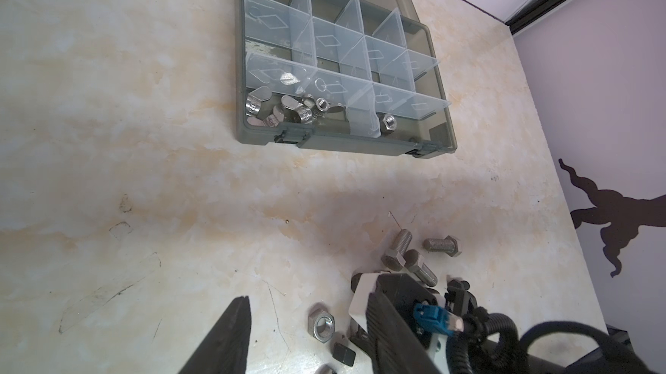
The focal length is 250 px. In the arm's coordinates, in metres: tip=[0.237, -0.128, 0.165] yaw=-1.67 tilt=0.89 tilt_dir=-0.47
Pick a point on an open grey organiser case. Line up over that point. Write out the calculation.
Open grey organiser case: pixel (332, 144)
Where the gripper would land: (231, 285)
Offset right in the image ≈ 0.093 m
Offset up in the image ≈ 0.135 m
Image right, in the arm's axes = (cos(yaw), sin(yaw)) = (cos(-1.67), sin(-1.67)) = (-0.099, -0.995)
Image up, in the arm's axes = (-sin(yaw), cos(yaw)) = (0.995, -0.099)
Move = offset right × image right + offset up × image up = 0.093 × (-0.099, -0.995) + 0.135 × (0.995, -0.099) = (0.125, -0.106) m
Target = tip + move = (0.237, -0.128) + (0.125, -0.106) = (0.362, -0.234) m
Distance to move = √(0.125² + (-0.106)²) = 0.164 m
Lined up to begin with (within 0.02 m)? 0.164 ≥ 0.02, so no
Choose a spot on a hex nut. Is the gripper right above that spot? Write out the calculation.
Hex nut: pixel (388, 122)
Where the gripper would land: (231, 285)
Offset right in the image ≈ 0.203 m
Offset up in the image ≈ 0.196 m
Image right, in the arm's axes = (cos(yaw), sin(yaw)) = (cos(-1.67), sin(-1.67)) = (-0.099, -0.995)
Image up, in the arm's axes = (-sin(yaw), cos(yaw)) = (0.995, -0.099)
Move = offset right × image right + offset up × image up = 0.203 × (-0.099, -0.995) + 0.196 × (0.995, -0.099) = (0.175, -0.221) m
Target = tip + move = (0.237, -0.128) + (0.175, -0.221) = (0.412, -0.349) m
Distance to move = √(0.175² + (-0.221)²) = 0.282 m
Lined up (within 0.02 m)? 0.282 ≥ 0.02, so no
